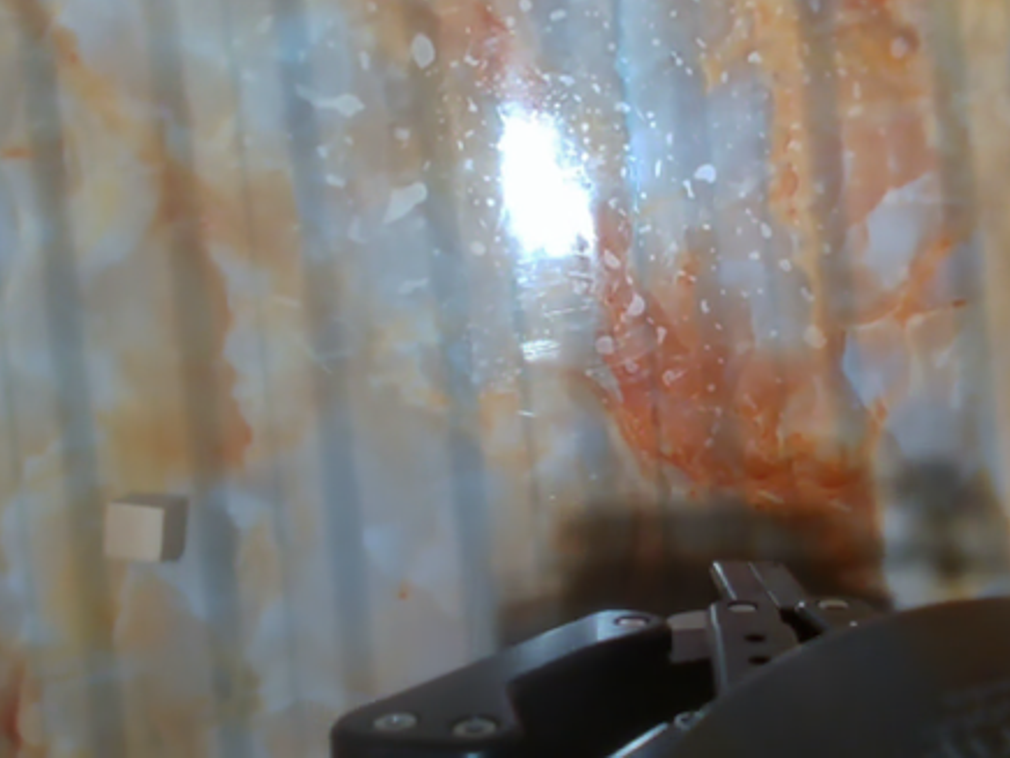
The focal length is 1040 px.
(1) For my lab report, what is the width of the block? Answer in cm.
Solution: 2.8 centimeters.
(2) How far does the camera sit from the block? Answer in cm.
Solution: 37.1 centimeters.
